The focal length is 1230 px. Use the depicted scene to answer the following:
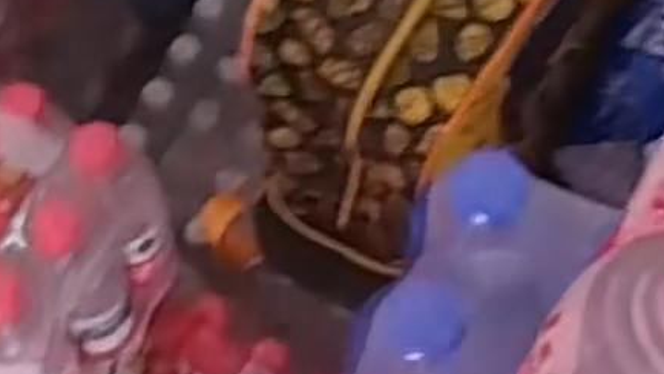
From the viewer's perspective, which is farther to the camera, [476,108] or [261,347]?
[261,347]

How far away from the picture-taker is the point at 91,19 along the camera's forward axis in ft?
4.525

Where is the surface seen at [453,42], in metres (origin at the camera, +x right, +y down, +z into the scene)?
(0.067, -0.081, 0.689)

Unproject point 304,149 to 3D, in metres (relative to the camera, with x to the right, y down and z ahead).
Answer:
(-0.018, -0.024, 0.786)

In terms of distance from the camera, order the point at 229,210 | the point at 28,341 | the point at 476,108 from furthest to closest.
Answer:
the point at 229,210, the point at 28,341, the point at 476,108

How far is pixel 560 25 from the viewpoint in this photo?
0.767 m

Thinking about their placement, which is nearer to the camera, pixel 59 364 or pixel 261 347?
pixel 59 364

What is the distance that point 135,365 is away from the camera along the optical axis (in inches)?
38.01

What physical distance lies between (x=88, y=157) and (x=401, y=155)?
220mm

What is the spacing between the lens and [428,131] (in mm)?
701

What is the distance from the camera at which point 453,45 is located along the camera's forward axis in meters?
0.689

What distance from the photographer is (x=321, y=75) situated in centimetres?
73.1

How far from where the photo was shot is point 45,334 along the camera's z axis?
31.34 inches

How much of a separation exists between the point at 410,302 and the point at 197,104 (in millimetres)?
813

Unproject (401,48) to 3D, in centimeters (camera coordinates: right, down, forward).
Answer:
(3.8, -7.7, 68.8)

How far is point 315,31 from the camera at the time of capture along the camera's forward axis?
2.348 ft

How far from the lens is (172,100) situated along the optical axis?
51.31 inches

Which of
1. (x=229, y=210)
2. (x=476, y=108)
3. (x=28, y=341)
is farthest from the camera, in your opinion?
(x=229, y=210)

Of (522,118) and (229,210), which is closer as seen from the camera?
(522,118)

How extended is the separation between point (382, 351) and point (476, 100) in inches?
8.87

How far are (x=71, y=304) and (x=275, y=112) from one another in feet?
0.618

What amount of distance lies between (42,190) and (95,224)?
0.044m

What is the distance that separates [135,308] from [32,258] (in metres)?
0.169
